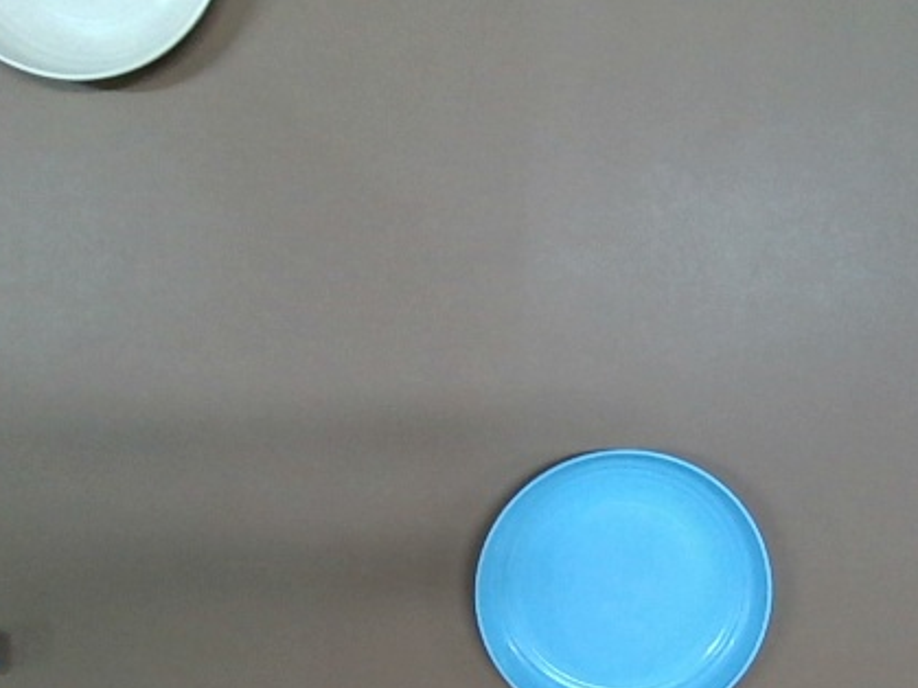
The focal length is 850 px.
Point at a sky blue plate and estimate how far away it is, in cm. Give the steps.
Location: (623, 579)
Edges: (476, 591), (770, 591)
Span in the image = 770 - 476 = 294 px
Real span ≈ 19.6 cm
Distance from the camera = focal length × real span / span in the image = 850 × 19.6 / 294 = 56.7 cm
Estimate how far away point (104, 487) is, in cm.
57.5
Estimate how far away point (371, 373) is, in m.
0.564
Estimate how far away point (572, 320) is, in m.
0.558
